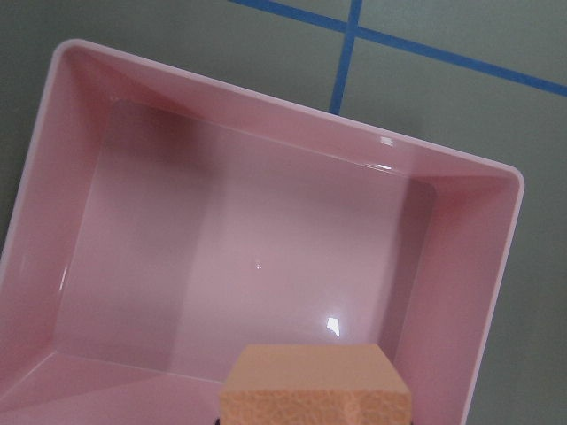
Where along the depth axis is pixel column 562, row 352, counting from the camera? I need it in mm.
403 millimeters

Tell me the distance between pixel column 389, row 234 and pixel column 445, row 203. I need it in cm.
5.5 centimeters

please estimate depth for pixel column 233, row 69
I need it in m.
0.348 meters

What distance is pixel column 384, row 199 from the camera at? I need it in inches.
14.5 inches

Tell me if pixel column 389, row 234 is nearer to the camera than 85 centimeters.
yes

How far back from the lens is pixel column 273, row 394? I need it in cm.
11.2 centimeters

